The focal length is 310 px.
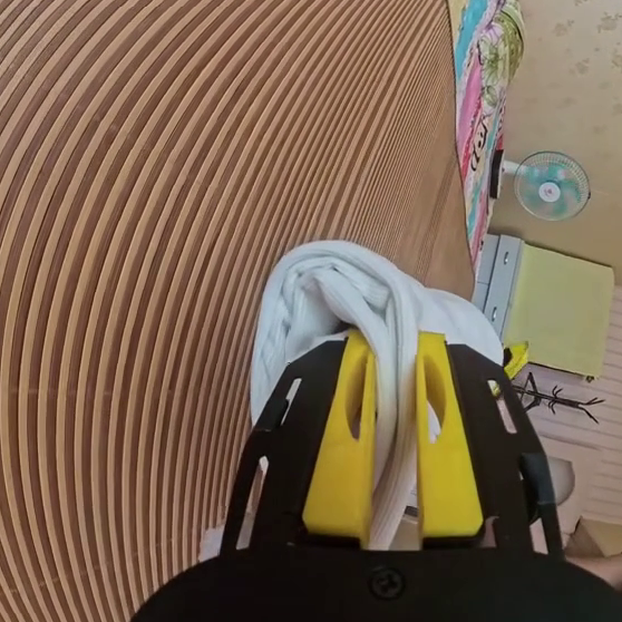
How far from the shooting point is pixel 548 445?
6.628 ft

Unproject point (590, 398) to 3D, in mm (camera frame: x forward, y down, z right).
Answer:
(1926, 756, 2424)

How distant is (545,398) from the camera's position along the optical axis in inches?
81.78

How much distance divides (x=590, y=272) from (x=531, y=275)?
559mm

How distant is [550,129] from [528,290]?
145.9cm

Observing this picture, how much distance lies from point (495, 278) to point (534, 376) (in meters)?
0.972

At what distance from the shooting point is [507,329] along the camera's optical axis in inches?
83.32

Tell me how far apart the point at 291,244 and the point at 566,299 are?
8.843 feet

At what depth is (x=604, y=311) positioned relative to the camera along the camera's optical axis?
1.792m

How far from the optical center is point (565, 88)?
0.812 metres

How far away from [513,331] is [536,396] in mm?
649

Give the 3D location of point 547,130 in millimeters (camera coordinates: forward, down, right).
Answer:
(1078, -926, 1061)

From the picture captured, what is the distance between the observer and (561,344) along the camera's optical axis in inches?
76.06

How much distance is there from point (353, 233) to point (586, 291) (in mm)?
2702

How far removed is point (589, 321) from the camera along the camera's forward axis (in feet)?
6.062

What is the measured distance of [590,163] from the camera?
108.0cm

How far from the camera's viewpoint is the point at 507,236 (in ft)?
7.149

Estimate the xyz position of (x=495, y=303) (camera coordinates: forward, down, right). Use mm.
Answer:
(2122, -78, 1406)
